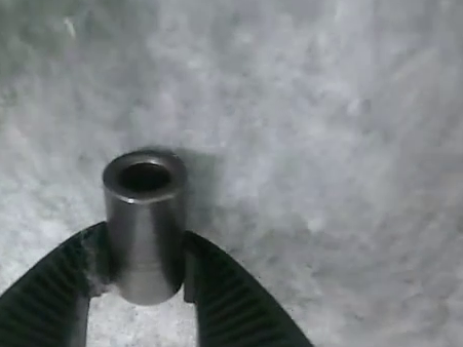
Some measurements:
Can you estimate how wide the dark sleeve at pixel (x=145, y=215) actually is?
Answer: 1.8 centimeters
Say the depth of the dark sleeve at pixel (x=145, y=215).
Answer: 9.6 centimeters
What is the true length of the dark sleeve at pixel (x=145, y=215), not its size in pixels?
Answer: 3.9 centimeters
